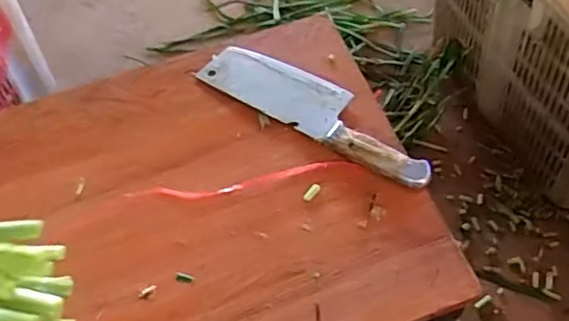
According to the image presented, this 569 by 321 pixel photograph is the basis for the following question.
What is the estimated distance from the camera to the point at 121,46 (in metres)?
1.142

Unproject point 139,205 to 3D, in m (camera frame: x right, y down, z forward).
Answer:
(-0.145, 0.045, 0.600)

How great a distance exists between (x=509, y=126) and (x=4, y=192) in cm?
71.8

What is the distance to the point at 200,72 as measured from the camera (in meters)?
0.698

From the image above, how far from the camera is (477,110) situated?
1.004m

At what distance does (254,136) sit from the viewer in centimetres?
63.8

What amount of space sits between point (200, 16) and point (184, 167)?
640 mm

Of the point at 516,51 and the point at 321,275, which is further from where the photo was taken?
the point at 516,51

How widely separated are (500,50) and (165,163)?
505 mm

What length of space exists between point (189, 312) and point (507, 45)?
56.3 centimetres

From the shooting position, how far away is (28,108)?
2.241 ft

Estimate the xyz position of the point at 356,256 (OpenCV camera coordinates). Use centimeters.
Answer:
(6.7, 8.9, 55.6)

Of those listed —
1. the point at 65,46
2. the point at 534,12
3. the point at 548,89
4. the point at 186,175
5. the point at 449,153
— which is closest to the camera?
the point at 186,175

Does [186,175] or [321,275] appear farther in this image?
[186,175]

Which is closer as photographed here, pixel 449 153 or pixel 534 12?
pixel 534 12

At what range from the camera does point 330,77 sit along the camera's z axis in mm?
669

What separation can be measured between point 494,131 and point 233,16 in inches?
21.38

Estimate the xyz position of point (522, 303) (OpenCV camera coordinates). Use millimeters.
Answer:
(329, 197, 832)

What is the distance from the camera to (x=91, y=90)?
700mm

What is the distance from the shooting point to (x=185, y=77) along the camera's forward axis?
695mm

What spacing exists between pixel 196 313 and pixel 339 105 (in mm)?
261

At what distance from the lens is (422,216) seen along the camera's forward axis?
1.878ft

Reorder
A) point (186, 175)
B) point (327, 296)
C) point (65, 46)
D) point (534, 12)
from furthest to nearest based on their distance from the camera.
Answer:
1. point (65, 46)
2. point (534, 12)
3. point (186, 175)
4. point (327, 296)
